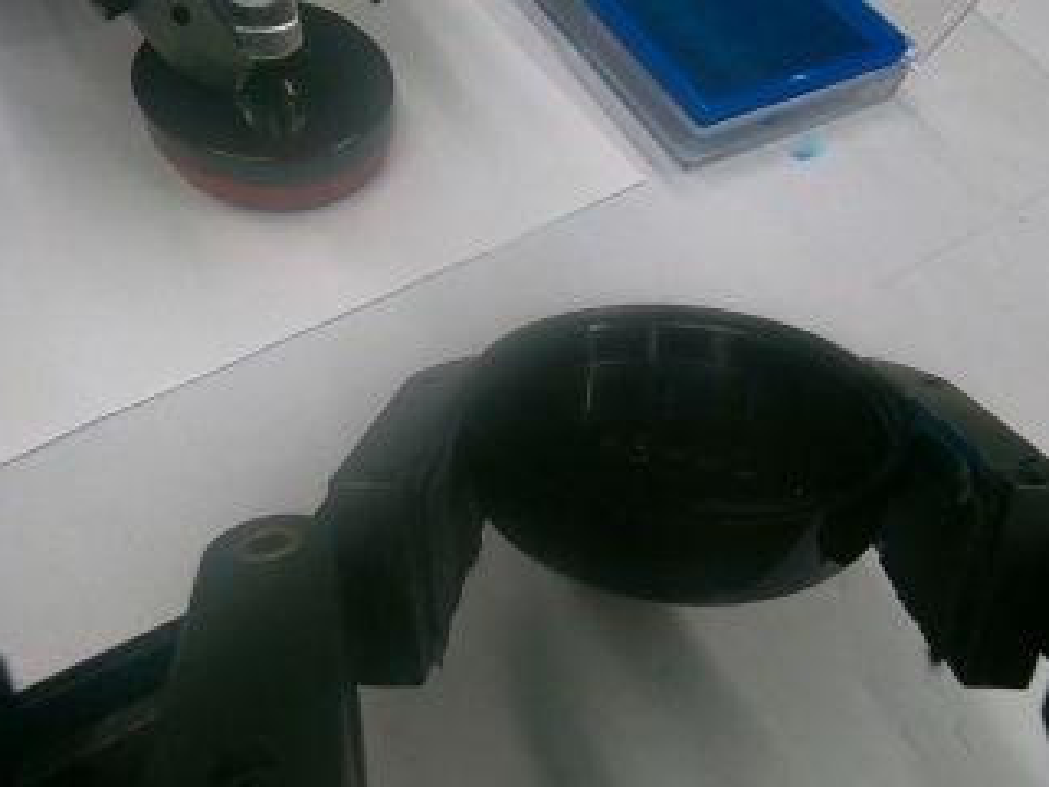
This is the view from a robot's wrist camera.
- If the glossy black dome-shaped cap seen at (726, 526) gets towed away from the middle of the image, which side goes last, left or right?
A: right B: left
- B
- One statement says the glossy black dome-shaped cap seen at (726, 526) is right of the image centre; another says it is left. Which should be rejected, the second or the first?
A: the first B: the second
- B
